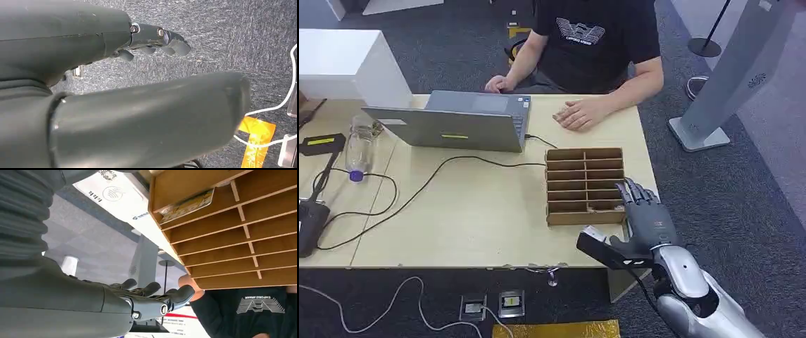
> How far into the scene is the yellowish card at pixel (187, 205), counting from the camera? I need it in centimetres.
17.4 centimetres
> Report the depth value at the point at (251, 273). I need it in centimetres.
23.2 centimetres
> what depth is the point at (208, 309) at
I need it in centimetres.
69.7 centimetres
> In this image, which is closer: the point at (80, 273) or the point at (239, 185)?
the point at (239, 185)
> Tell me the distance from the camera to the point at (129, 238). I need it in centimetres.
191.7 centimetres
